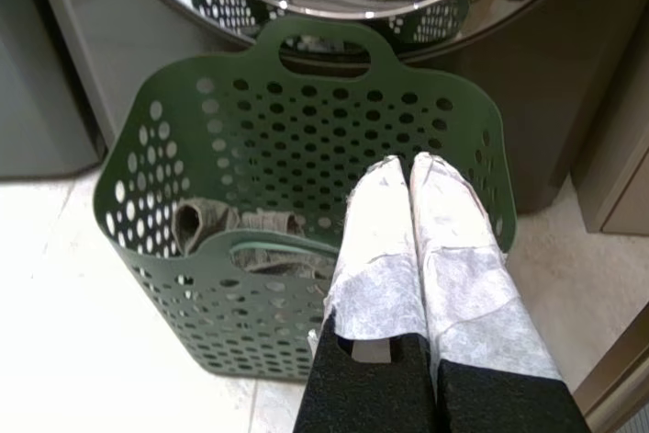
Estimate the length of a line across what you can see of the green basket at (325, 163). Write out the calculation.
Actual size ≈ 38.1 cm
Edges: (139, 283), (460, 78)
Size in pixels = √((460 - 139)² + (283 - 78)²) = 381 px
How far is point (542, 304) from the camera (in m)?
0.826
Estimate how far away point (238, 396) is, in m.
0.722
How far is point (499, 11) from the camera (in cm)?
61.9
